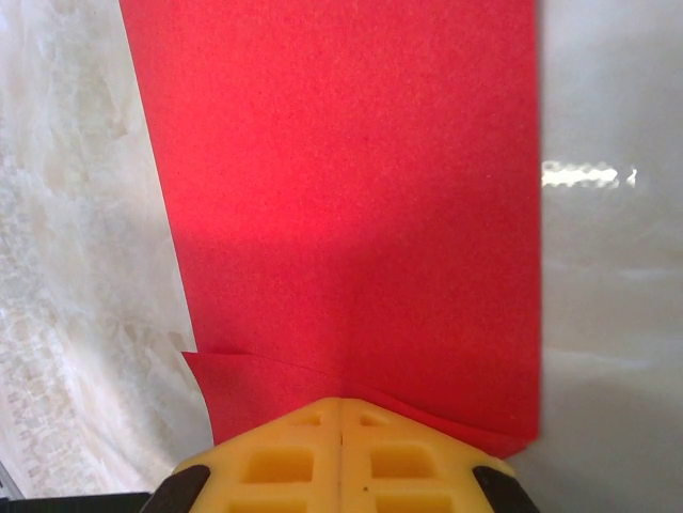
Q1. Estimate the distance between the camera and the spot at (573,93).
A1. About 5.4 centimeters

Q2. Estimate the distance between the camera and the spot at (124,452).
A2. About 19.7 centimeters

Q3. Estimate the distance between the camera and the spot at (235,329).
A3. About 11.3 centimeters

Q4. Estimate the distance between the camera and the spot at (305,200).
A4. About 8.6 centimeters

